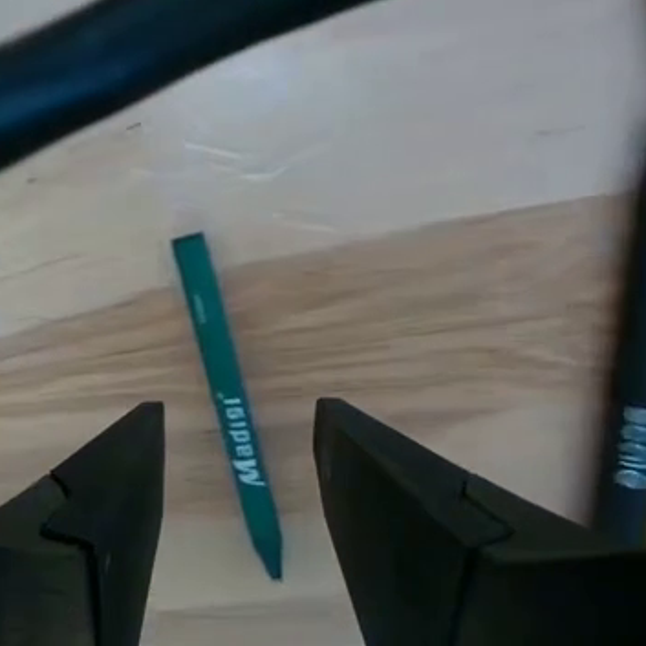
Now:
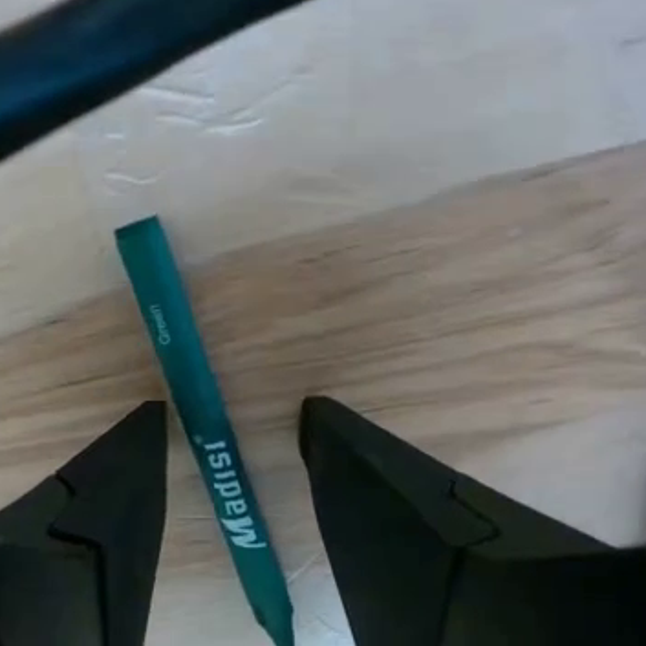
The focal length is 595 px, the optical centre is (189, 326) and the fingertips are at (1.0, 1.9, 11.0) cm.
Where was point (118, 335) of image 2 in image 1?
[170, 317]
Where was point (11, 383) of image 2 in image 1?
[90, 347]
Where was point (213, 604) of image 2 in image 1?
[218, 535]
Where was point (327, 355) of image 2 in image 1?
[321, 344]
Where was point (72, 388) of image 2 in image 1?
[133, 354]
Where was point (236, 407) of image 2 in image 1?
[250, 378]
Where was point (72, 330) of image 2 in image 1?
[137, 311]
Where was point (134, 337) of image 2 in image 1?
[181, 319]
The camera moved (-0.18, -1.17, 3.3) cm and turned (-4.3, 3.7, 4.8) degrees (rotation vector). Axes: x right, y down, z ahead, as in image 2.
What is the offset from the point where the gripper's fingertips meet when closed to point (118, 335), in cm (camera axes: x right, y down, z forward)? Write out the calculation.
In image 1: (170, 317)
Lens distortion: small
Without the rotation = (170, 317) rotated by (4.3, -3.7, -4.8) degrees = (129, 275)
Shift in y = 275 - 335 = -60 px
Pixels from centre = 275 - 326 = -51 px
Depth = (focal length · move down - pixels from centre · move ahead) / shift = (595 · (-1.17) - (-51) · 3.3) / (-60) = (-696.15 - (-168.3)) / (-60) = -527.85 / (-60) = 8.8 cm
Right of the camera = (x - centre x) · depth / focal length = (118 - 189) · 8.8 / 595 = -1.1 cm
Down from the camera = (y - centre y) · depth / focal length = (335 - 326) · 8.8 / 595 = 0.1 cm
From the fingertips = (right, down, depth) - fingertips = (-1.1, 0.1, 8.8) - (1.0, 1.9, 11.0) = (-2.1, -1.8, -2.2) cm
Is that point where the fingertips would close? no
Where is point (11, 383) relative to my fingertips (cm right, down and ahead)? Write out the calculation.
In image 1: (90, 347)
Lens distortion: small
Without the rotation = (90, 347) rotated by (4.3, -3.7, -4.8) degrees = (50, 312)
Shift in y = 312 - 383 = -71 px
Pixels from centre = 312 - 326 = -14 px
Depth = (focal length · move down - pixels from centre · move ahead) / shift = (595 · (-1.17) - (-14) · 3.3) / (-71) = (-696.15 - (-46.2)) / (-71) = -649.95 / (-71) = 9.2 cm
Right of the camera = (x - centre x) · depth / focal length = (11 - 189) · 9.2 / 595 = -2.8 cm
Down from the camera = (y - centre y) · depth / focal length = (383 - 326) · 9.2 / 595 = 0.9 cm
From the fingertips = (right, down, depth) - fingertips = (-2.8, 0.9, 9.2) - (1.0, 1.9, 11.0) = (-3.8, -1.0, -1.8) cm
Is that point where the fingertips would close? maybe
